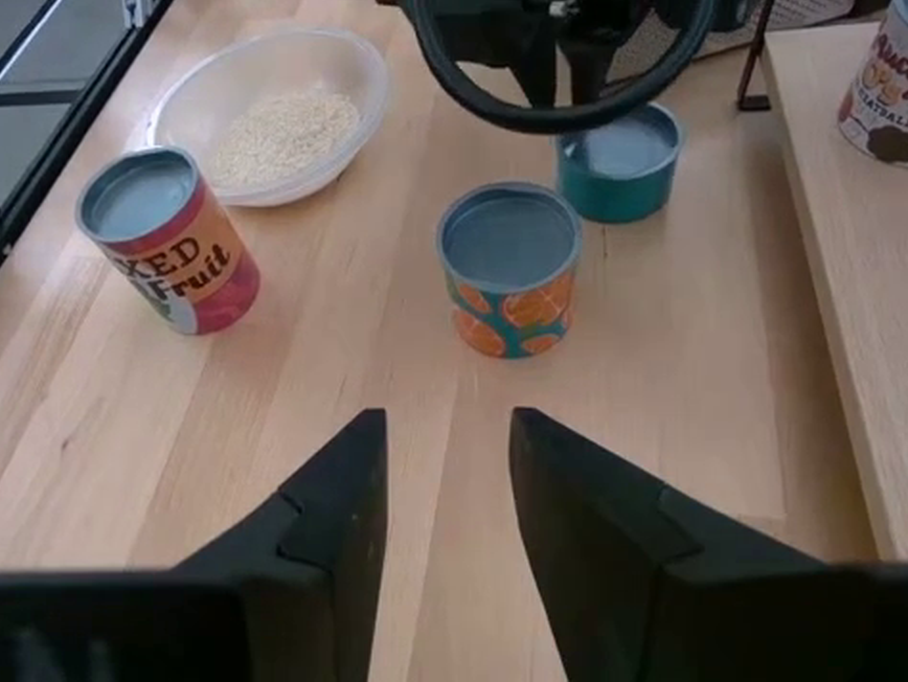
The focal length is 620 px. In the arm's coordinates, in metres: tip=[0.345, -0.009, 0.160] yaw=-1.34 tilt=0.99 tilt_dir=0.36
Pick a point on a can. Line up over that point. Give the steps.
Can: pixel (154, 219)
Where the gripper would land: (506, 624)
Error right in the picture ≈ -0.149 m
Error up in the picture ≈ 0.172 m
Picture right, in the arm's axes = (cos(yaw), sin(yaw)) = (cos(-1.34), sin(-1.34)) = (0.229, -0.973)
Picture up, in the arm's axes = (-sin(yaw), cos(yaw)) = (0.973, 0.229)
Move = error right × picture right + error up × picture up = -0.149 × (0.229, -0.973) + 0.172 × (0.973, 0.229) = (0.133, 0.184) m
New position = tip + move = (0.345, -0.009) + (0.133, 0.184) = (0.478, 0.175) m
Distance to move = √(0.133² + 0.184²) = 0.227 m
Lined up to begin with (within 0.02 m)? 0.227 ≥ 0.02, so no
